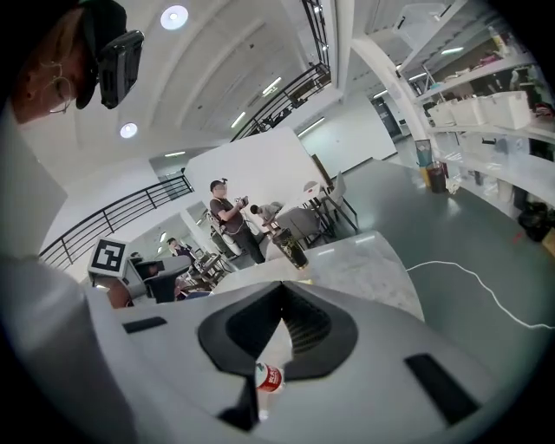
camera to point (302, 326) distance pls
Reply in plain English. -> It's 8 centimeters away.
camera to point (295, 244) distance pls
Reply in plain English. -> It's 53 centimeters away.
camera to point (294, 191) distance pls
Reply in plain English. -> It's 324 centimeters away.
